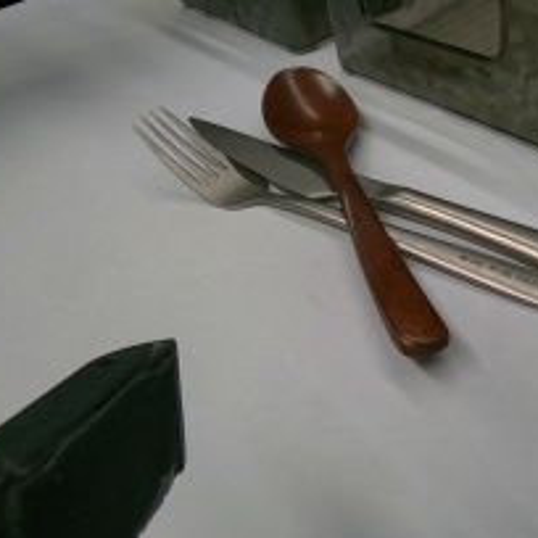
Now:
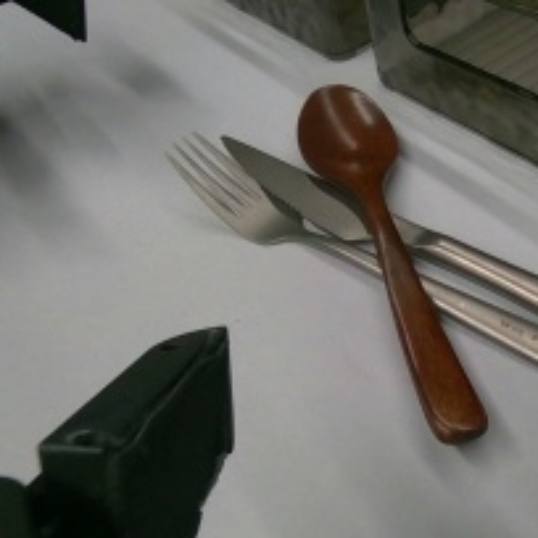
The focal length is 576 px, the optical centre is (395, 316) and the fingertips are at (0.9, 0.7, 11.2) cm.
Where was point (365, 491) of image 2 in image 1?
[332, 411]
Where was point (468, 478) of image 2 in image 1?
[431, 391]
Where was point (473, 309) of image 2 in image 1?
[433, 249]
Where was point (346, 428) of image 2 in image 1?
[313, 358]
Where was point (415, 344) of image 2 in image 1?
[377, 274]
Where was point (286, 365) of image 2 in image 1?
[253, 310]
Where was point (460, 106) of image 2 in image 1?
[418, 83]
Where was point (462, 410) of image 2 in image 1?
[424, 324]
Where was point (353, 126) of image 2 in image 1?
[315, 100]
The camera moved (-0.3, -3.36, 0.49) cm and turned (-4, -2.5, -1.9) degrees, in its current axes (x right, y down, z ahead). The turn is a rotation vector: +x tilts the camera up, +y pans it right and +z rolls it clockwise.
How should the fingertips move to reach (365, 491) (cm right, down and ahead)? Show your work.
In image 1: (332, 411)
Lens distortion: small
With the camera's turn undone = (332, 411) rotated by (4, 2.5, 1.9) degrees = (355, 368)
Parallax in y = 368 - 491 = -123 px
Pixels from centre = 368 - 316 = 52 px
Depth = (focal length * move down - pixels from centre * move ahead) / parallax = (576 * (-3.36) - 52 * 0.49) / (-123) = (-1935.36 - 25.48) / (-123) = -1960.84 / (-123) = 15.9 cm
Right of the camera = (x - centre x) * depth / focal length = (365 - 395) * 15.9 / 576 = -0.8 cm
Down from the camera = (y - centre y) * depth / focal length = (491 - 316) * 15.9 / 576 = 4.8 cm
Offset = (right, down, depth) - fingertips = (-0.8, 4.8, 15.9) - (0.9, 0.7, 11.2) = (-1.7, 4.1, 4.7) cm
Between the fingers? no
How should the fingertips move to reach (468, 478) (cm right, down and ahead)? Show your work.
In image 1: (431, 391)
Lens distortion: small
With the camera's turn undone = (431, 391) rotated by (4, 2.5, 1.9) degrees = (454, 352)
Parallax in y = 352 - 478 = -126 px
Pixels from centre = 352 - 316 = 36 px
Depth = (focal length * move down - pixels from centre * move ahead) / parallax = (576 * (-3.36) - 36 * 0.49) / (-126) = (-1935.36 - 17.64) / (-126) = -1953 / (-126) = 15.5 cm
Right of the camera = (x - centre x) * depth / focal length = (468 - 395) * 15.5 / 576 = 2.0 cm
Down from the camera = (y - centre y) * depth / focal length = (478 - 316) * 15.5 / 576 = 4.4 cm
Offset = (right, down, depth) - fingertips = (2.0, 4.4, 15.5) - (0.9, 0.7, 11.2) = (1.1, 3.7, 4.3) cm
Between the fingers? no
